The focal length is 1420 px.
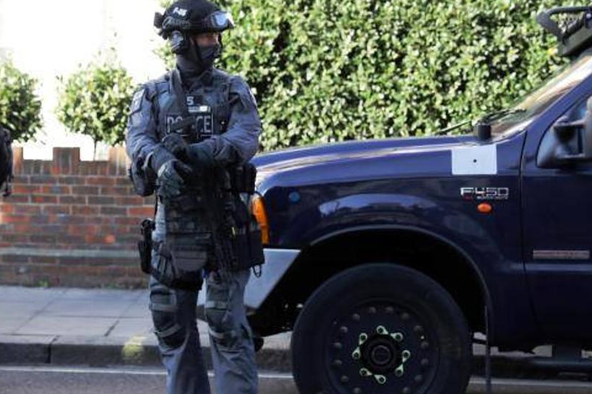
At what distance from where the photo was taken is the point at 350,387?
6.85 metres

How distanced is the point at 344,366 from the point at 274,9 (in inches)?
220

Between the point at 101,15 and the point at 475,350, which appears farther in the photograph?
the point at 101,15

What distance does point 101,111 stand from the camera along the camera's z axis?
1246 cm

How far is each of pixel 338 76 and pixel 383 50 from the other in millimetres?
462

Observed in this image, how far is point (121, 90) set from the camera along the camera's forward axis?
1249 cm

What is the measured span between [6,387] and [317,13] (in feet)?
15.8

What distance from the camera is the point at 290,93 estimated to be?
11.9 meters

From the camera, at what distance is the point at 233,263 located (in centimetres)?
621

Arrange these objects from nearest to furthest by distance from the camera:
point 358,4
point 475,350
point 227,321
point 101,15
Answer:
point 227,321
point 475,350
point 358,4
point 101,15

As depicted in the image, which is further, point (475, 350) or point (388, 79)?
point (388, 79)

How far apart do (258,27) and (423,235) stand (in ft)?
17.4

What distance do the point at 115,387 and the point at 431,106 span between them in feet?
15.0

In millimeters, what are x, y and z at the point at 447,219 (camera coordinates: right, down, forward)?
(720, 110, 6813)

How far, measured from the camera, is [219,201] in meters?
6.25

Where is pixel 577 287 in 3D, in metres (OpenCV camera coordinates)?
(1.32, 0.43, 6.76)

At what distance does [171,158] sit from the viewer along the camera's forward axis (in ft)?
19.8

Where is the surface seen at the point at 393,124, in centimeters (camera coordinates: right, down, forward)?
(81, -61, 1187)

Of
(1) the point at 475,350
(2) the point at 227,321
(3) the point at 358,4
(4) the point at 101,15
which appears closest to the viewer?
(2) the point at 227,321

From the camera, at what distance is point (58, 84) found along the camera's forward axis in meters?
16.3

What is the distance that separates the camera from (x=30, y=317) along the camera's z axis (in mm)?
10301

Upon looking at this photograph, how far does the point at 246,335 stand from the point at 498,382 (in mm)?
2892

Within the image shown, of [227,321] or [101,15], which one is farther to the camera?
[101,15]
